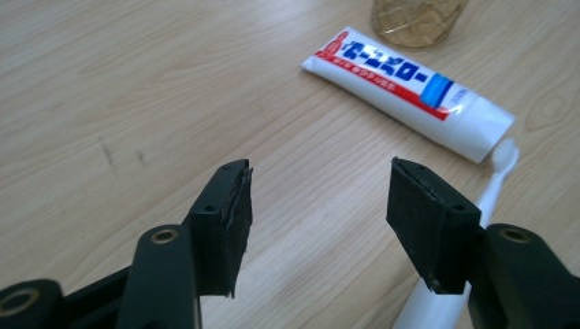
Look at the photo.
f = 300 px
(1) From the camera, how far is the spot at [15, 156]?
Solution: 23.0 centimeters
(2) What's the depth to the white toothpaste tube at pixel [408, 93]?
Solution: 20.3 centimeters
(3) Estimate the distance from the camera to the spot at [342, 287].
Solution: 17.8 centimeters
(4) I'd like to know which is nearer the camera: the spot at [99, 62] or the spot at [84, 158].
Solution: the spot at [84, 158]
